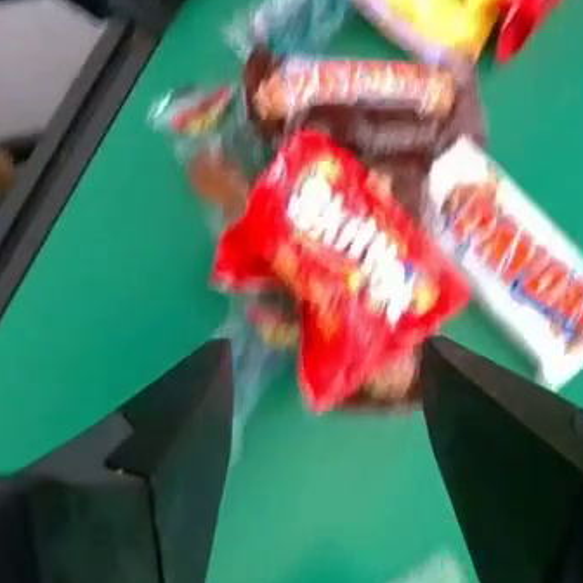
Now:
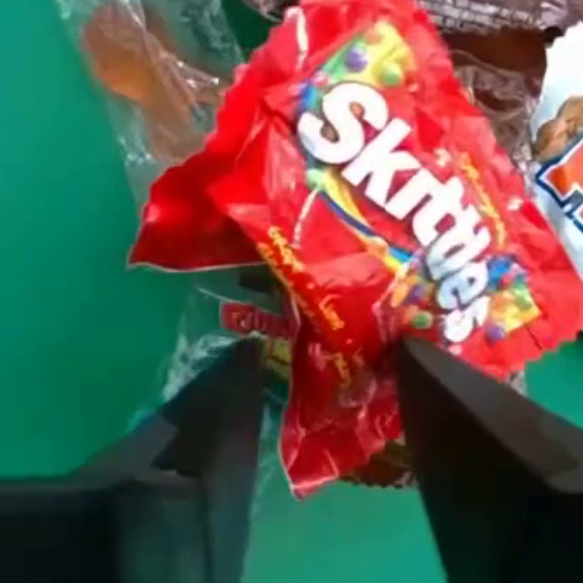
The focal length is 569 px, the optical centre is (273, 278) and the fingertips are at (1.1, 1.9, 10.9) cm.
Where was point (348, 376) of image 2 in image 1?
[328, 336]
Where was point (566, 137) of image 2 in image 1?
[458, 205]
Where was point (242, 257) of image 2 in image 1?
[269, 277]
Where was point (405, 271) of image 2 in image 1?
[355, 282]
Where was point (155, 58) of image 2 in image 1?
[228, 175]
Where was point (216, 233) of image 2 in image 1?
[251, 262]
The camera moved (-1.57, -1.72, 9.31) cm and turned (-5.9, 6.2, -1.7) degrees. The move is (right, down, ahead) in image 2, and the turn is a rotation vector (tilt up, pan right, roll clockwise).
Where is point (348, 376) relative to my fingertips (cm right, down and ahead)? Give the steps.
Match in image 1: (328, 336)
Lens distortion: small
Corrected for the turn = (328, 336) rotated by (5.9, -6.2, 1.7) degrees = (265, 278)
Disparity in y = 278 - 376 = -98 px
Pixels from centre = 278 - 278 = 0 px
Depth = (focal length × move down - pixels from centre × move ahead) / disparity = (569 × (-1.72) - 0 × 9.31) / (-98) = (-978.68 - 0) / (-98) = -978.68 / (-98) = 10.0 cm
Right of the camera = (x - centre x) × depth / focal length = (348 - 273) × 10.0 / 569 = 1.3 cm
Down from the camera = (y - centre y) × depth / focal length = (376 - 278) × 10.0 / 569 = 1.7 cm
From the fingertips = (right, down, depth) - fingertips = (1.3, 1.7, 10.0) - (1.1, 1.9, 10.9) = (0.2, -0.2, -0.9) cm
Between the fingers? yes
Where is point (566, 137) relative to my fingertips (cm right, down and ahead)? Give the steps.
Match in image 1: (458, 205)
Lens distortion: small
Corrected for the turn = (458, 205) rotated by (5.9, -6.2, 1.7) degrees = (398, 152)
Disparity in x = 398 - 566 = -168 px
Pixels from centre = 398 - 273 = 125 px
Depth = (focal length × move right - pixels from centre × move ahead) / disparity = (569 × (-1.57) - 125 × 9.31) / (-168) = (-893.33 - 1163.75) / (-168) = -2057.08 / (-168) = 12.2 cm
Right of the camera = (x - centre x) × depth / focal length = (566 - 273) × 12.2 / 569 = 6.3 cm
Down from the camera = (y - centre y) × depth / focal length = (137 - 278) × 12.2 / 569 = -3.0 cm
From the fingertips = (right, down, depth) - fingertips = (6.3, -3.0, 12.2) - (1.1, 1.9, 10.9) = (5.2, -4.9, 1.3) cm
Between the fingers? no
